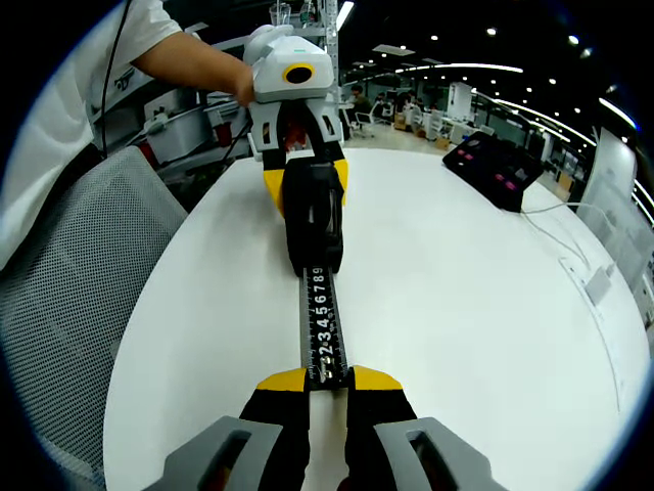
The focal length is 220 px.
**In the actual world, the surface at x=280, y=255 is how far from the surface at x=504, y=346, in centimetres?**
22.1 cm.

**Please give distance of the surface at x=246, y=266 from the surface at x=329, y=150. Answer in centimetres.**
14.3 cm.

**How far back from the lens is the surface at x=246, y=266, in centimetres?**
19.8 cm.

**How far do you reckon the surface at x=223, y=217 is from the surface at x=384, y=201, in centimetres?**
23.1 cm.

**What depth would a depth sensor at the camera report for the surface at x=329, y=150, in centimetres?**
20.3 cm.

